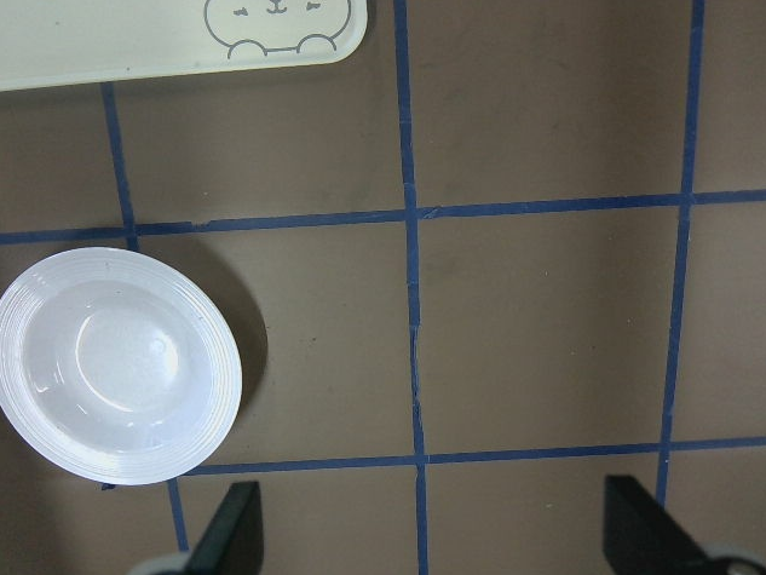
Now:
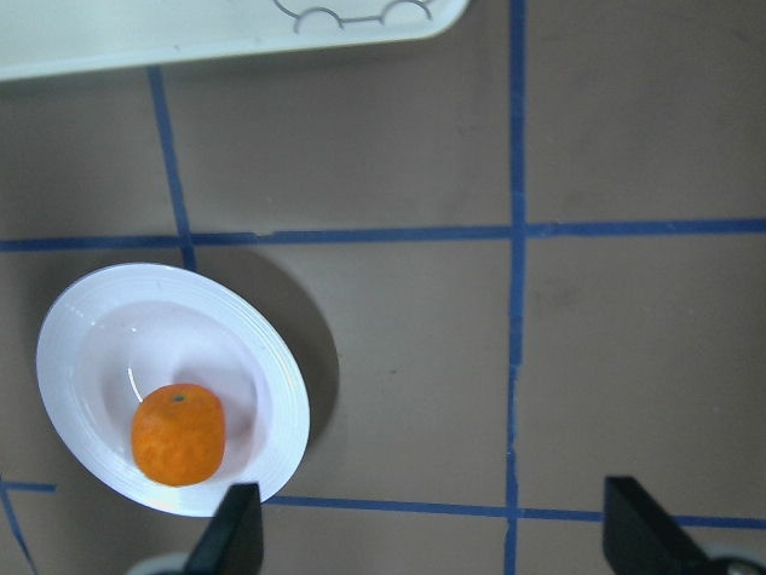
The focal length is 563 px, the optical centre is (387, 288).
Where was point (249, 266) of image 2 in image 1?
[188, 252]
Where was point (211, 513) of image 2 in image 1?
[152, 481]
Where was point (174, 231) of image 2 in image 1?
[121, 223]
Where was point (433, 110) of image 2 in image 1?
[339, 119]
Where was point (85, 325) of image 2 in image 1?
[36, 307]
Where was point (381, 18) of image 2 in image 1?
[297, 49]
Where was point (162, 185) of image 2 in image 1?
[111, 183]
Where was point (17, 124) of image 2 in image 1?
out of view
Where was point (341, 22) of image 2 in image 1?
[266, 51]
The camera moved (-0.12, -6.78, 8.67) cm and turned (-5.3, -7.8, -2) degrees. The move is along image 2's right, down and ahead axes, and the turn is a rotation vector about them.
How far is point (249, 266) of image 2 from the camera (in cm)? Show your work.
In image 1: (188, 252)
Lens distortion: small
With the camera's turn undone = (188, 252) rotated by (5.3, 7.8, 2) degrees = (271, 196)
Disparity in y = 196 - 266 = -70 px
Pixels from centre = 196 - 288 = -92 px
Depth = (focal length * move down - pixels from centre * move ahead) / disparity = (563 * (-6.78) - (-92) * 8.67) / (-70) = (-3817.14 - (-797.64)) / (-70) = -3019.5 / (-70) = 43.1 cm
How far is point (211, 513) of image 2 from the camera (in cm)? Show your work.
In image 1: (152, 481)
Lens distortion: small
With the camera's turn undone = (152, 481) rotated by (5.3, 7.8, 2) degrees = (237, 411)
Disparity in y = 411 - 513 = -102 px
Pixels from centre = 411 - 288 = 123 px
Depth = (focal length * move down - pixels from centre * move ahead) / disparity = (563 * (-6.78) - 123 * 8.67) / (-102) = (-3817.14 - 1066.41) / (-102) = -4883.55 / (-102) = 47.9 cm
